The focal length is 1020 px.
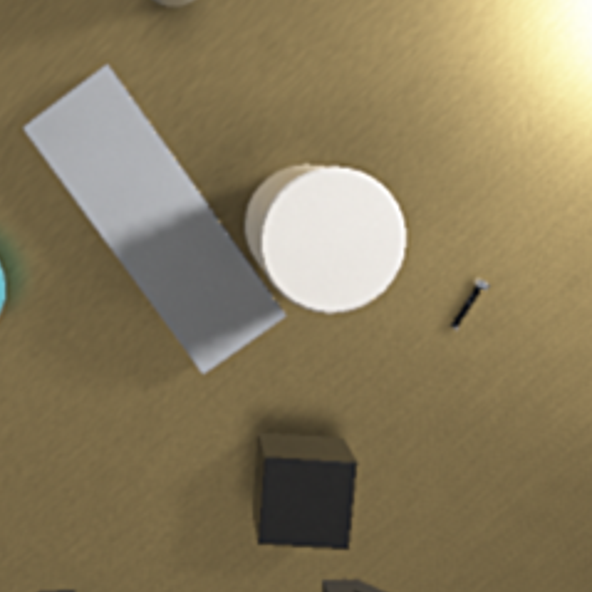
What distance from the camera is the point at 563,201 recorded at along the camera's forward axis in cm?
40.4

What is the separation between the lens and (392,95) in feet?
1.28

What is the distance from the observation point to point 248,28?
0.38 meters

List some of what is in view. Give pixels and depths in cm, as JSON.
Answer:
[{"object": "bolt", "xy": [479, 288], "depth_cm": 40.1}, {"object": "block", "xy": [154, 219], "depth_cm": 36.5}, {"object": "cylinder", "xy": [325, 236], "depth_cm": 31.8}]

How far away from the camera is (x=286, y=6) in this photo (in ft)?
1.25

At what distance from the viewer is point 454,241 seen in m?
0.40
